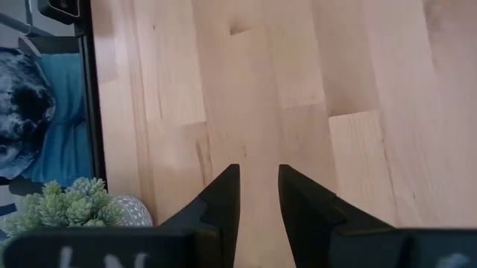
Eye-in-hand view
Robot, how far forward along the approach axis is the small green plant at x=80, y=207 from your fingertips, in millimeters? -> About 106 mm along the axis.
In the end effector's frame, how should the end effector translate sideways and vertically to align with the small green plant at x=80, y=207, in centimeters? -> The alignment correction needed for the small green plant at x=80, y=207 in the gripper's own frame is 17 cm to the left and 10 cm down.
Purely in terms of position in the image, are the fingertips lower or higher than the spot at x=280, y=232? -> In the image, the fingertips appear higher than the spot at x=280, y=232.
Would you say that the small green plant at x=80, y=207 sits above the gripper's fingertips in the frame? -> No.
